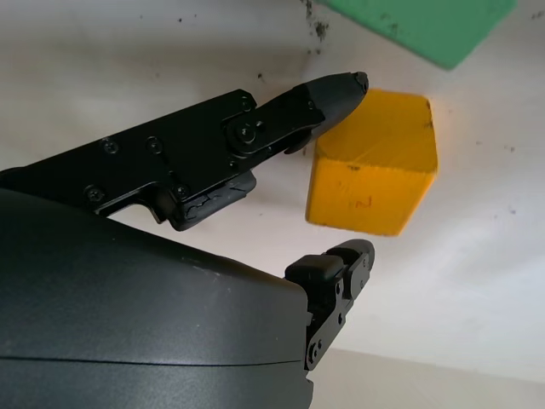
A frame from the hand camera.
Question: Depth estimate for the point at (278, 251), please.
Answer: about 30.3 centimetres

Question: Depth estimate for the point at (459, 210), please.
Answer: about 21.3 centimetres

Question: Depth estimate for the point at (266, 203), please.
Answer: about 24.3 centimetres

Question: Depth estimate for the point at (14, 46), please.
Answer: about 16.5 centimetres

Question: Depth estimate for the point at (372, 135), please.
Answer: about 13.6 centimetres

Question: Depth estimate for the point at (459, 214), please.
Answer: about 21.6 centimetres

